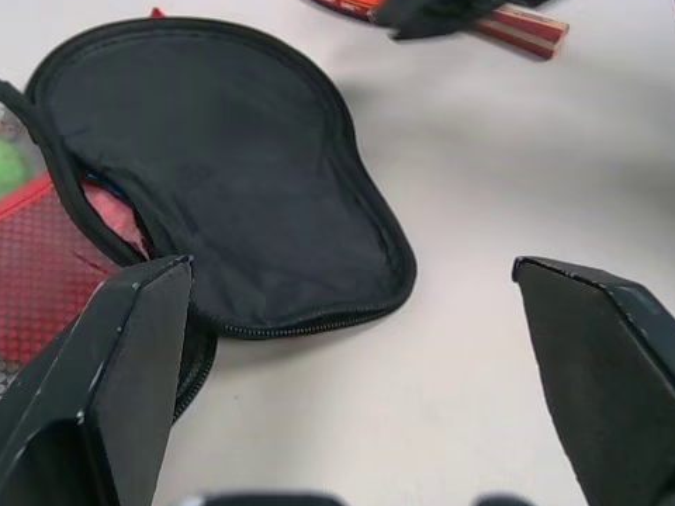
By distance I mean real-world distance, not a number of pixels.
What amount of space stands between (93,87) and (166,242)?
137 mm

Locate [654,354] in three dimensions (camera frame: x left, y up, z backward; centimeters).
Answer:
(-3.8, -1.2, -6.8)

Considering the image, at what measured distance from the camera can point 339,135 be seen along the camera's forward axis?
1.035ft

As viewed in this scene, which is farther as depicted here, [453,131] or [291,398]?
[453,131]

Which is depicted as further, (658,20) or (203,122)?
(658,20)

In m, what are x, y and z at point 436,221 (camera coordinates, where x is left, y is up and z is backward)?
(-0.049, 0.016, -0.277)

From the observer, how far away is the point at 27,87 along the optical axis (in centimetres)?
29.5

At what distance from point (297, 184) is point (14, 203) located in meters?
0.13

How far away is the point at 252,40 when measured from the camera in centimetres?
37.8

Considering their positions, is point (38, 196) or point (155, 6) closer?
point (38, 196)

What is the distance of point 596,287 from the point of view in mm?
80

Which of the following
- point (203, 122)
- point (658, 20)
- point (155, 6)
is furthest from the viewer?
point (658, 20)

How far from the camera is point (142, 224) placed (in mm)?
238

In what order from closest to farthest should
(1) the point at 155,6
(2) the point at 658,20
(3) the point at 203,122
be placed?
(3) the point at 203,122 → (1) the point at 155,6 → (2) the point at 658,20

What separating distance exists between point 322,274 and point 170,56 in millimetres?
203

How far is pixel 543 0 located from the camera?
284 millimetres

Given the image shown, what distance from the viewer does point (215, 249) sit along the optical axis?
9.39 inches

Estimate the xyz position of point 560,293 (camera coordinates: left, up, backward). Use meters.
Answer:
(-0.036, -0.006, -0.091)

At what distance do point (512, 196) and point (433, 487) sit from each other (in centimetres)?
17.3

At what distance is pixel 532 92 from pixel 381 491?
31.4 cm

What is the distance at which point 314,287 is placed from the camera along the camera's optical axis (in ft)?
0.77

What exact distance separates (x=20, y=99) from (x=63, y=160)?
0.181 feet

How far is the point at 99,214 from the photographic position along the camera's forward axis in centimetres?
23.8
